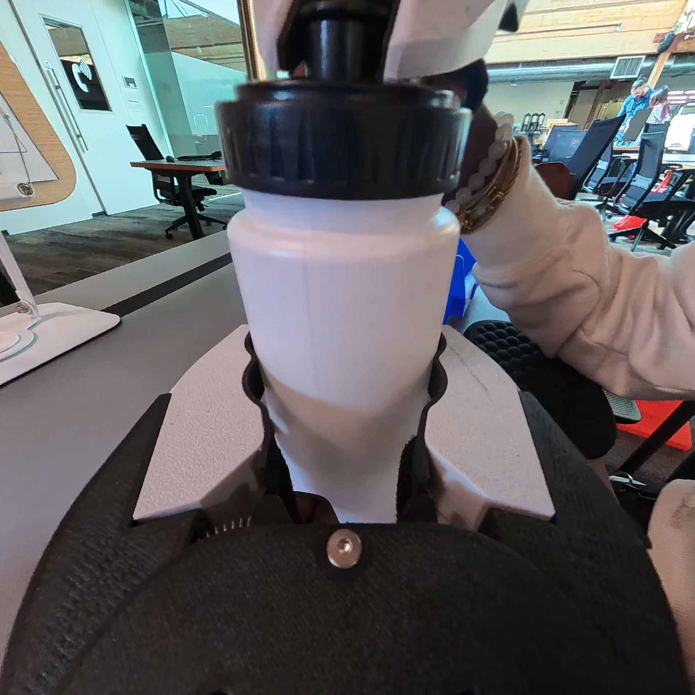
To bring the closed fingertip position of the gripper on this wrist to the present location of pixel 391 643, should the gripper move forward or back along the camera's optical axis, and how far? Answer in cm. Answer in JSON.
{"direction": "back", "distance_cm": 10.4}

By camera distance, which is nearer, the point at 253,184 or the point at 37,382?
the point at 253,184

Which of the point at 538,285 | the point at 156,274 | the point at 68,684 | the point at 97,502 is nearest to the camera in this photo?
the point at 68,684

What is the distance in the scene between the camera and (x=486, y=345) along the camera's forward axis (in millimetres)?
319

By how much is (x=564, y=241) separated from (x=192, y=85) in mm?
6118

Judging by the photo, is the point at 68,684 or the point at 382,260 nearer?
the point at 68,684

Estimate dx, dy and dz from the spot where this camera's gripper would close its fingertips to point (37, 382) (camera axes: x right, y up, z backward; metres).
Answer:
(-0.317, -0.046, -0.155)

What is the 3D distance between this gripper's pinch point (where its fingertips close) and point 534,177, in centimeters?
19.6

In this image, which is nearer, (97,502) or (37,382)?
(97,502)

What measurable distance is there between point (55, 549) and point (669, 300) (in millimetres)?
349

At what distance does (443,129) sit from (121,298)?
0.55m

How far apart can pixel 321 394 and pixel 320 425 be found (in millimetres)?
15

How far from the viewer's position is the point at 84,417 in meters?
0.26

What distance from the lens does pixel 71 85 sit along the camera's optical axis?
3500 millimetres

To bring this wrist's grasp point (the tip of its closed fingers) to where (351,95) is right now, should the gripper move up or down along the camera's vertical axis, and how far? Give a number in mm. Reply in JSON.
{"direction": "up", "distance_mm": 38}

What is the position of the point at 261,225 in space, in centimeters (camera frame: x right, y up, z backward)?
(-2.1, 3.0, -7.1)

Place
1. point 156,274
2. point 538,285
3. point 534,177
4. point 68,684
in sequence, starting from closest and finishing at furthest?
1. point 68,684
2. point 534,177
3. point 538,285
4. point 156,274

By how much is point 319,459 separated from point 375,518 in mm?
52

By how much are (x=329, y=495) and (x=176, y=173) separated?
2.75 meters

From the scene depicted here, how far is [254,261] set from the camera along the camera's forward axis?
7.3 centimetres

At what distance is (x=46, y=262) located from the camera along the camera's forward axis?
2599mm

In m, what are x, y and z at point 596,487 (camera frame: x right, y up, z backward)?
(0.053, -0.030, -0.062)

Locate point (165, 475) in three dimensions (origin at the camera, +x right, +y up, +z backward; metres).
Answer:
(-0.040, -0.029, -0.065)

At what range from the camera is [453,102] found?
65mm

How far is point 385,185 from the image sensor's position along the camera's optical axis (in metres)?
0.06

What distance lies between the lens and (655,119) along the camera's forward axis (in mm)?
3712

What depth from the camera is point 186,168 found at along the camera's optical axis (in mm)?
2026
